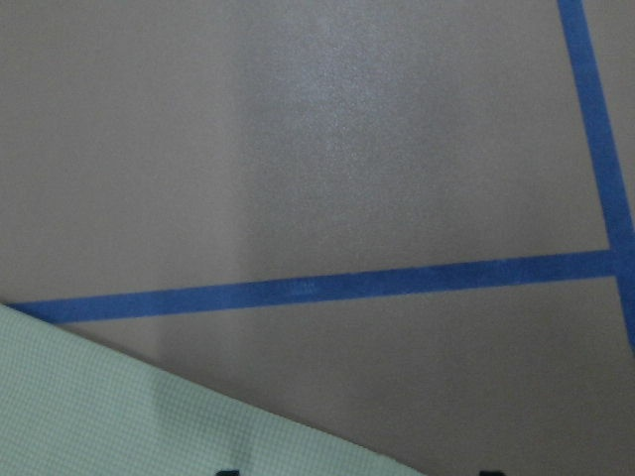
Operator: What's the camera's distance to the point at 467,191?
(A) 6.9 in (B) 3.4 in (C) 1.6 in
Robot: A
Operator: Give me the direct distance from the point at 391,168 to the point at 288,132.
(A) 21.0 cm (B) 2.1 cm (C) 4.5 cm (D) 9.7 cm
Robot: C
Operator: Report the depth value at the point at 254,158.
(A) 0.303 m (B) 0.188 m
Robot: B
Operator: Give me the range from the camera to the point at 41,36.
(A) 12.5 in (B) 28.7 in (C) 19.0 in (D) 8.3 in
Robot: D
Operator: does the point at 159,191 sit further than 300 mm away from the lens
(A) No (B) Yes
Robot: A
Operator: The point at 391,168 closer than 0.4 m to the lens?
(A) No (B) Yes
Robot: B
